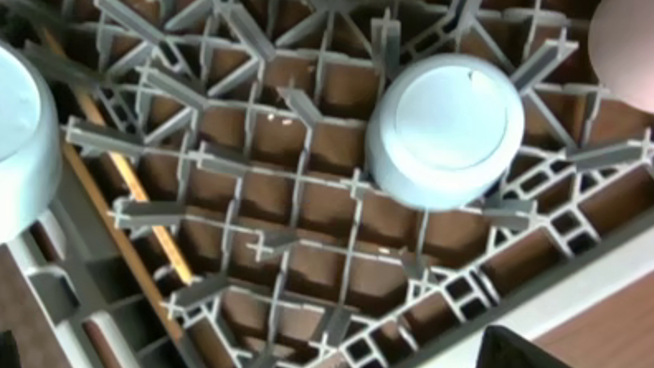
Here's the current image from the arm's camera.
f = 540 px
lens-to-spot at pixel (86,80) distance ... 0.325 meters
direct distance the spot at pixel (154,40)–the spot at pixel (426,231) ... 0.207 meters
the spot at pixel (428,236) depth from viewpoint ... 0.326 meters
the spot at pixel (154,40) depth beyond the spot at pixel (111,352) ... 0.054 meters
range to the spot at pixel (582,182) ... 0.311 meters
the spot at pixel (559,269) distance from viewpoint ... 0.307 meters
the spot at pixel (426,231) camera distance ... 0.326 meters
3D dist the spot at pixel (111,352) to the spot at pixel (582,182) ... 0.272 meters
